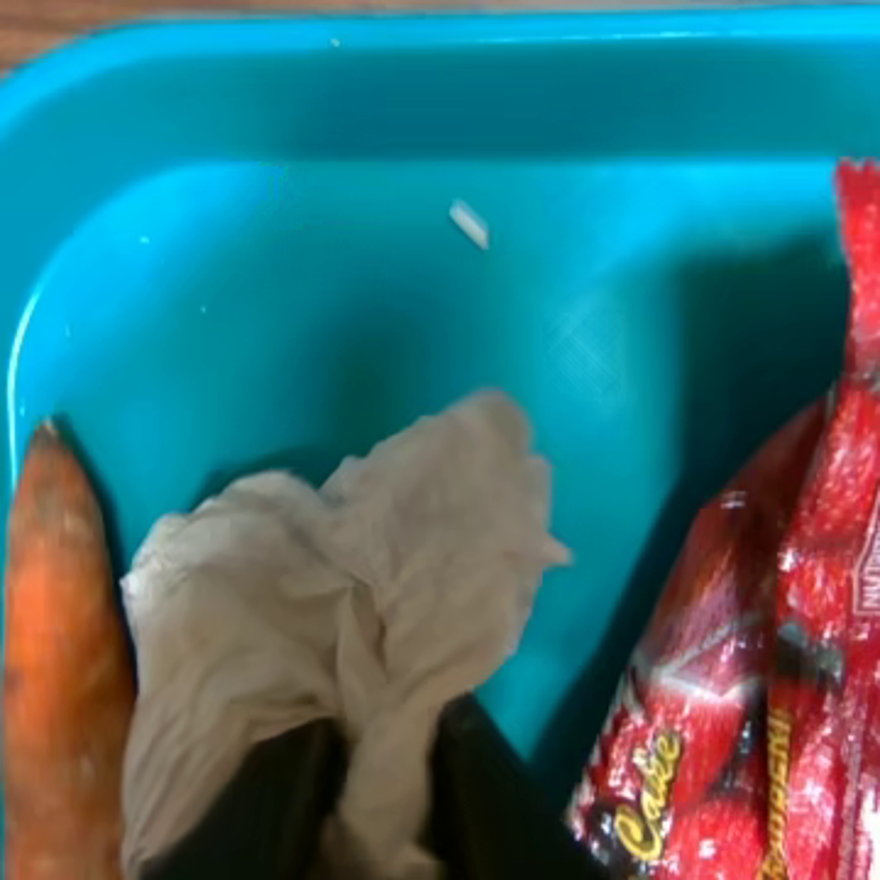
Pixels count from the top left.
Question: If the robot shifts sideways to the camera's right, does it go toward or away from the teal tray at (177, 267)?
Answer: Away from

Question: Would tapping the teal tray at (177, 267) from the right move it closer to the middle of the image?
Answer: No

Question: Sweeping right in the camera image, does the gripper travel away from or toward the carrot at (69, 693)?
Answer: Away from

